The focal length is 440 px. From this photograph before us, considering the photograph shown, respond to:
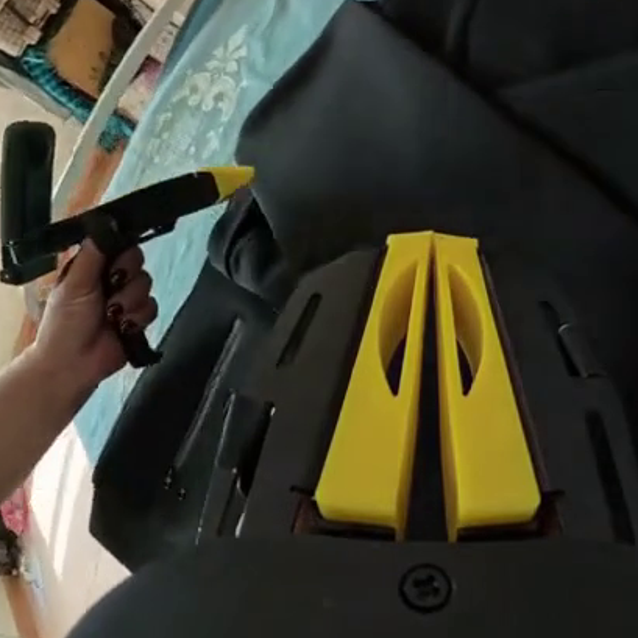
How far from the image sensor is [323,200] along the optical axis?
0.333 meters

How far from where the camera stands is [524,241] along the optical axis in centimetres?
21.6

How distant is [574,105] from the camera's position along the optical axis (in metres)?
0.198

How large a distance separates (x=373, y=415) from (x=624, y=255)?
0.586ft

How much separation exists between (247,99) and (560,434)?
640 millimetres

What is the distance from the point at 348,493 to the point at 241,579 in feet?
0.069

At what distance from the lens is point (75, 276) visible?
27.5 cm

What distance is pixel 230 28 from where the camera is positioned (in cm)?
70.1

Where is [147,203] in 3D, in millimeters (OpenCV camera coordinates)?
(-117, -72, 279)

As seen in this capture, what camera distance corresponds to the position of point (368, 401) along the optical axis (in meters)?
0.078

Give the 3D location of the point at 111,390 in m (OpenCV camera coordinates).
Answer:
(-0.321, 0.115, 0.651)

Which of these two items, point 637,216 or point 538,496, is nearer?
point 538,496

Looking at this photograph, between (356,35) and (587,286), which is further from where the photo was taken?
(356,35)

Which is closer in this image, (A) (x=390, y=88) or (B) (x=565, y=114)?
(B) (x=565, y=114)

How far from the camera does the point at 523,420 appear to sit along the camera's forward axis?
7.0 cm

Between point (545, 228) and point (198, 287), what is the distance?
15.26 inches

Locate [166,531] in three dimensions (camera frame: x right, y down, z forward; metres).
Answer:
(-0.163, 0.218, 0.424)

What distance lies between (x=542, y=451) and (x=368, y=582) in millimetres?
35

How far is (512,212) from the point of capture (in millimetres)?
222

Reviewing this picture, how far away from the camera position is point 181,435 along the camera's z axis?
453 mm

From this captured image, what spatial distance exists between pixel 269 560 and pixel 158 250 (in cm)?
64.7

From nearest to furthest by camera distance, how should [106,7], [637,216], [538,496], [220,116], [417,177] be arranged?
[538,496] → [637,216] → [417,177] → [220,116] → [106,7]

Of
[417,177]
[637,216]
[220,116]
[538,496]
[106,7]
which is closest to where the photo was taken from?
[538,496]
